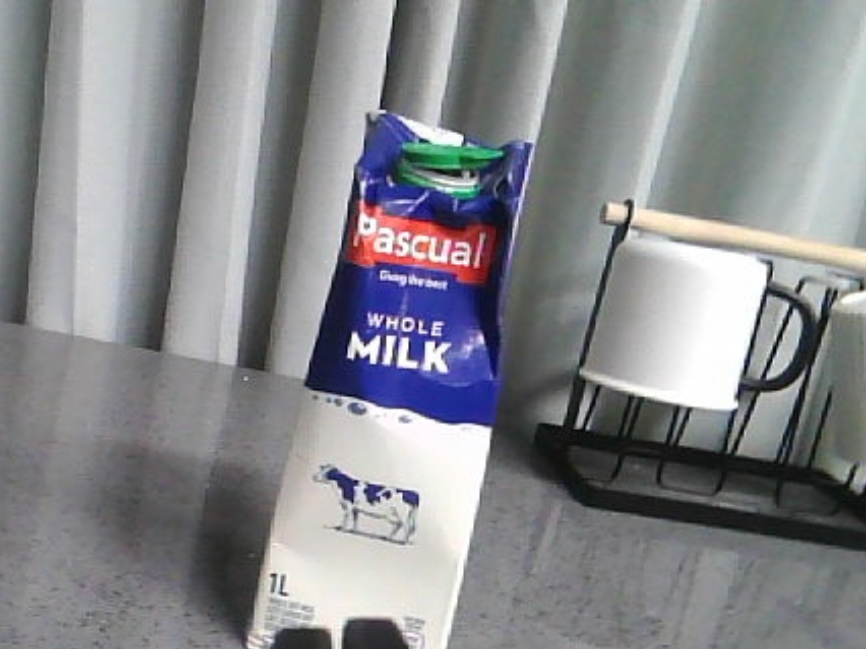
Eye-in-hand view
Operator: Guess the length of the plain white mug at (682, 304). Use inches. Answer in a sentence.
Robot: The span of the plain white mug at (682, 304) along its longest direction is 5.1 inches.
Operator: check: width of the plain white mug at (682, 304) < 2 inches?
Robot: No
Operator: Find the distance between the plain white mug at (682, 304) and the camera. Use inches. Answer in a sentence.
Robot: The camera depth at the plain white mug at (682, 304) is 22.7 inches.
